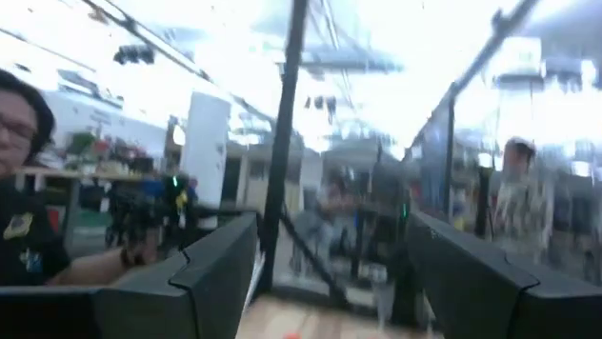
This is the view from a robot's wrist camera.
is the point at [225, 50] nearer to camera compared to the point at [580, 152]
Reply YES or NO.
NO
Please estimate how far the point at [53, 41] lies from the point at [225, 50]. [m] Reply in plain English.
The point at [53, 41] and the point at [225, 50] sit about 1.87 m from each other.
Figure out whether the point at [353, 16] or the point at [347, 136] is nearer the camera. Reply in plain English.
Between the point at [353, 16] and the point at [347, 136], the nearer to the camera turns out to be the point at [353, 16].
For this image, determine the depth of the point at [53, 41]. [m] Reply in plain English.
From the viewpoint of this photo, the point at [53, 41] is 3.44 m away.
